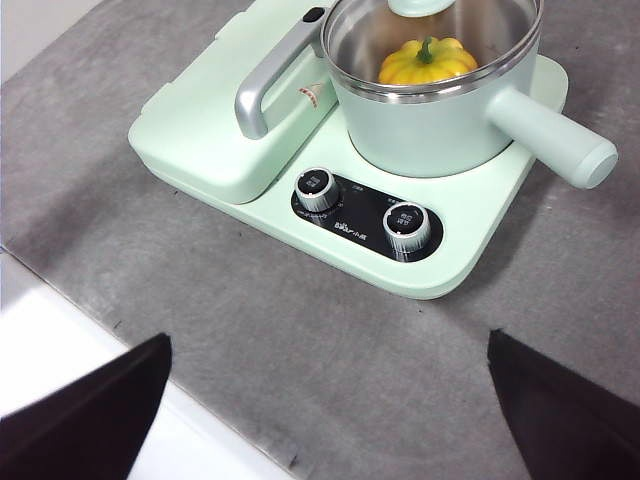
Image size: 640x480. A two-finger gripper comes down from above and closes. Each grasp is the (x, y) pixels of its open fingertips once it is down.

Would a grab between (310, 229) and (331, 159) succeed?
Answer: No

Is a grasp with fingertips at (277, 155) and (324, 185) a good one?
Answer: No

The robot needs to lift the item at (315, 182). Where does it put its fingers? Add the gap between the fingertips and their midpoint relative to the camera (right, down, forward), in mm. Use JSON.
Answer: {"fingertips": [[300, 169], [339, 221]], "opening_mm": 72, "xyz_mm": [-8, -37, 377]}

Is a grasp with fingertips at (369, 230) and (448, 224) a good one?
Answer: Yes

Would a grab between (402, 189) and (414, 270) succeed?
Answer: No

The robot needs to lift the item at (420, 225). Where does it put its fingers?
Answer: [[373, 238], [444, 224]]

